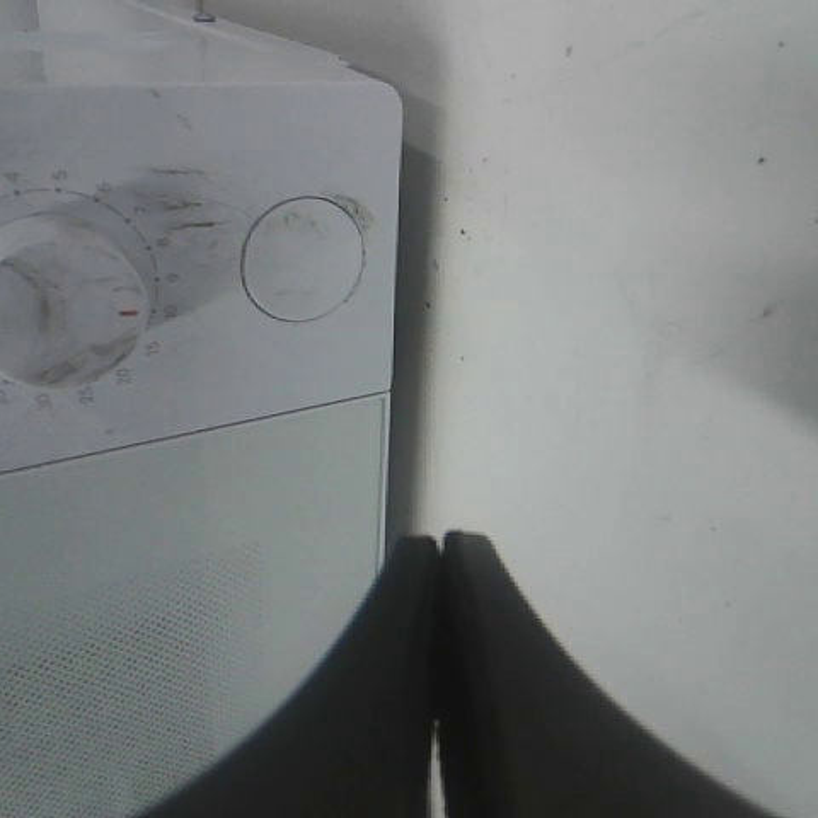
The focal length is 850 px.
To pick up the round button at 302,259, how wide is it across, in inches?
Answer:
roughly 1.4 in
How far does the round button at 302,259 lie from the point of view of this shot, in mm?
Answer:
roughly 233 mm
